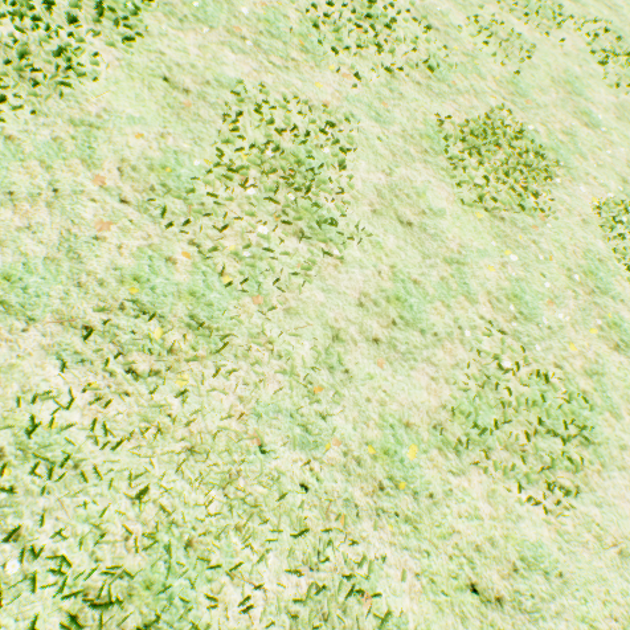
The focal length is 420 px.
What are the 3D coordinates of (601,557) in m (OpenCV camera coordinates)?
(2.63, 2.21, 3.84)

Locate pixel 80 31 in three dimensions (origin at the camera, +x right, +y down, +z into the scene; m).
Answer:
(-2.48, -3.03, 4.50)

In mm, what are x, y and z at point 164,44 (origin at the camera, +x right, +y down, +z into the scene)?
(-1686, -3079, 4745)

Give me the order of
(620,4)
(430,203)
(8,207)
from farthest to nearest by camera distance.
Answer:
(620,4), (430,203), (8,207)

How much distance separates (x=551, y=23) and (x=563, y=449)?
8.09 m

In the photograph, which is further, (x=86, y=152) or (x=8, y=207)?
(x=86, y=152)

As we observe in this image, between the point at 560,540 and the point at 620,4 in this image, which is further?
the point at 620,4

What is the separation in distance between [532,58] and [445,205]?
4283mm

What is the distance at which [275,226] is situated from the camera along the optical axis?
4.19 metres

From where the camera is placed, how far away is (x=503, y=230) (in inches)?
200

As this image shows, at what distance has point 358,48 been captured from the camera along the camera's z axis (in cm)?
564

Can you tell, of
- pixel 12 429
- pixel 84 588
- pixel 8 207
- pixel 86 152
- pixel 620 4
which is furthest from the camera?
pixel 620 4

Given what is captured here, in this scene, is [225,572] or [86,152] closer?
[225,572]

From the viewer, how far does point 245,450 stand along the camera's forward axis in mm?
3419

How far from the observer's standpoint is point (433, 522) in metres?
3.58

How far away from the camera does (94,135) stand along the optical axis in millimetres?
4090

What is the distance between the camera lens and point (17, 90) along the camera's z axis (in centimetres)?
405

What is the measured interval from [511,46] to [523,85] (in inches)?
37.6

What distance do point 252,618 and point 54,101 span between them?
4.71 metres

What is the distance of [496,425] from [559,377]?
1.03 m

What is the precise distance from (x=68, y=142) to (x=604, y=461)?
20.0 feet

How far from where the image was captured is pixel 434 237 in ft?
15.6

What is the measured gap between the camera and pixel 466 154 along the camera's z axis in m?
5.44
